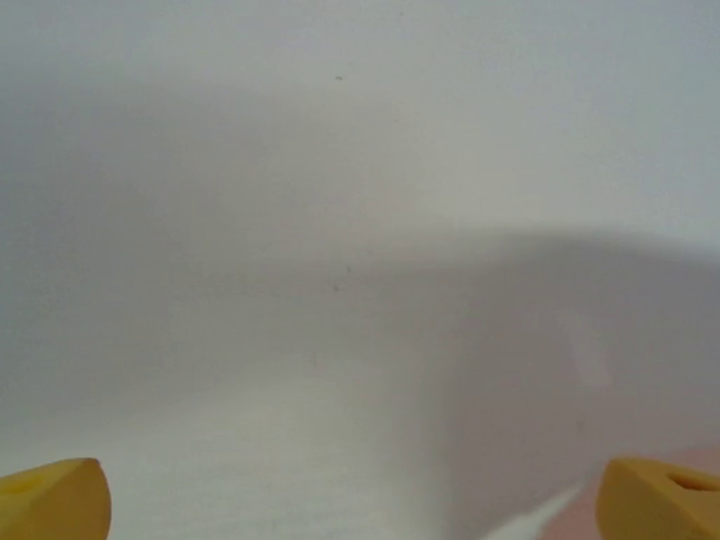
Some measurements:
### Compute the depth of pixel <70, 30> in camera coordinates.
16cm

### Compute the depth of pixel <11, 349> in camera coordinates.
13cm

### Compute the depth of pixel <324, 119> in camera coordinates.
19cm

### Compute the depth of pixel <493, 314> in camera coordinates.
21cm

### Compute the depth of pixel <564, 34> in camera coordinates.
27cm

### Compute the depth of pixel <410, 334> in camera coordinates.
19cm

### camera to pixel <27, 383> distance pls
13cm

